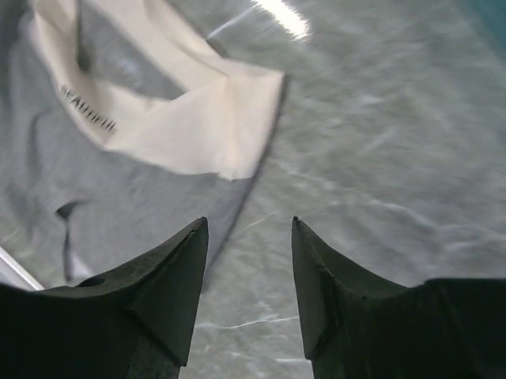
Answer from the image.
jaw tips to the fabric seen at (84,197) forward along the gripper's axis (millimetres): 97
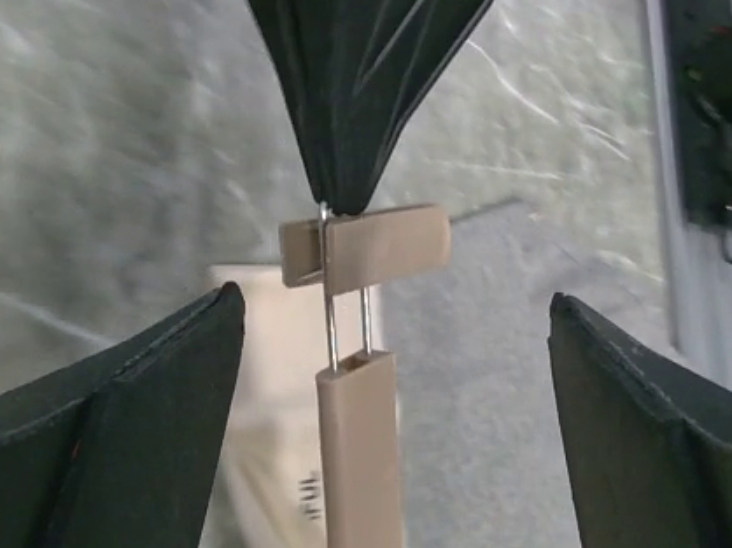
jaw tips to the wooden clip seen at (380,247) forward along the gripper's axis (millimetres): 42
